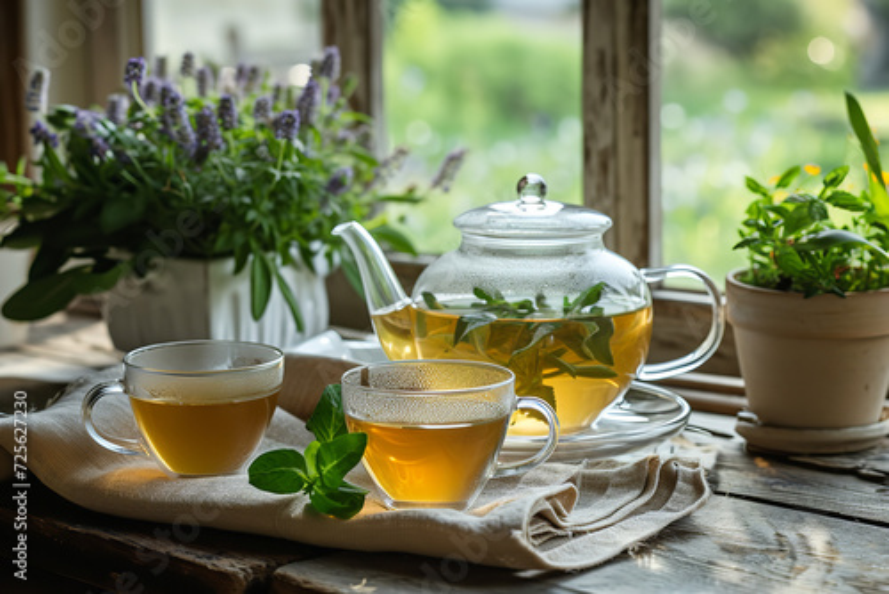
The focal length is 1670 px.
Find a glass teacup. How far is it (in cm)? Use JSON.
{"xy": [438, 429], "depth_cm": 82.9}
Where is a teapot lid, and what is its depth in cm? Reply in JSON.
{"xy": [532, 216], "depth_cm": 96.1}
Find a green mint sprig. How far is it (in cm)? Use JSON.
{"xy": [319, 463], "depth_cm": 84.3}
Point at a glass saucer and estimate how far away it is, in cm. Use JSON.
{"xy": [617, 427], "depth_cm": 97.7}
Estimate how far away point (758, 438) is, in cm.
99.0
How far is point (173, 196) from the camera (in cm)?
116.4
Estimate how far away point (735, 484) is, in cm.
93.9
